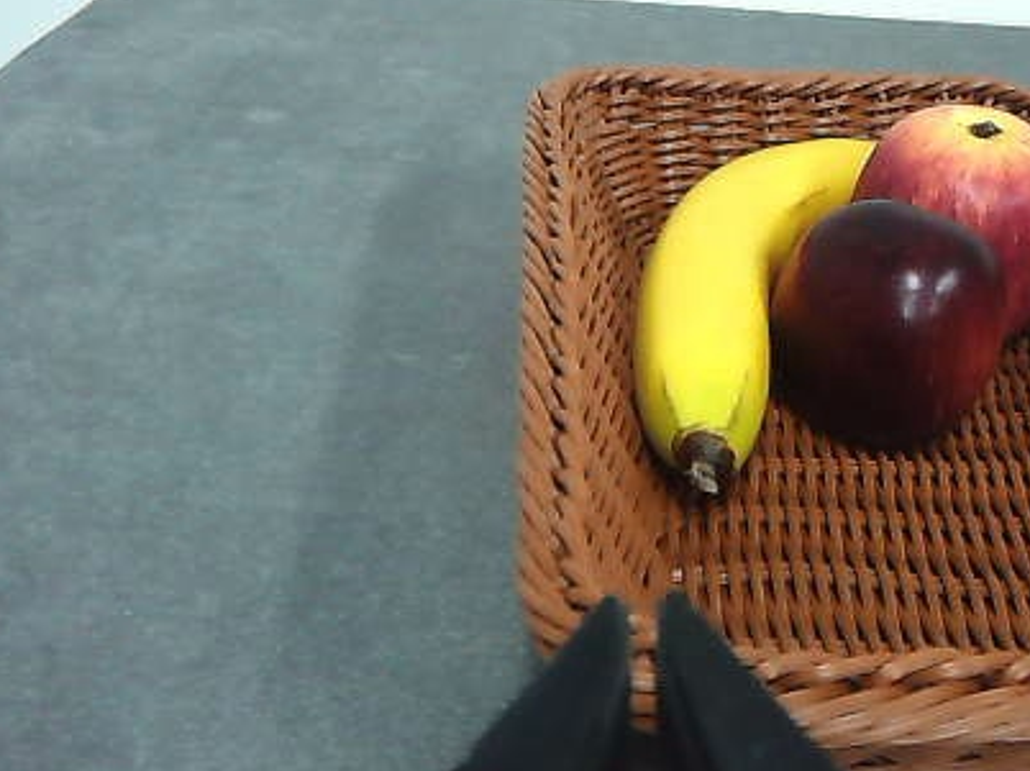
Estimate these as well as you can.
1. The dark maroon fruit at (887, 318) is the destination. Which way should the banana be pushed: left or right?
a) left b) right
b) right
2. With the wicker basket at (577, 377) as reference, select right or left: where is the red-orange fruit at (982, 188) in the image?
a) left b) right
b) right
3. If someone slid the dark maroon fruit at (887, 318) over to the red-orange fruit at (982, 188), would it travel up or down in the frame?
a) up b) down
a) up
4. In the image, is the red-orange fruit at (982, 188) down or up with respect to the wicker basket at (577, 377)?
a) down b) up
b) up
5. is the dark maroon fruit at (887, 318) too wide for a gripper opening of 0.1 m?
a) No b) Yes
a) No
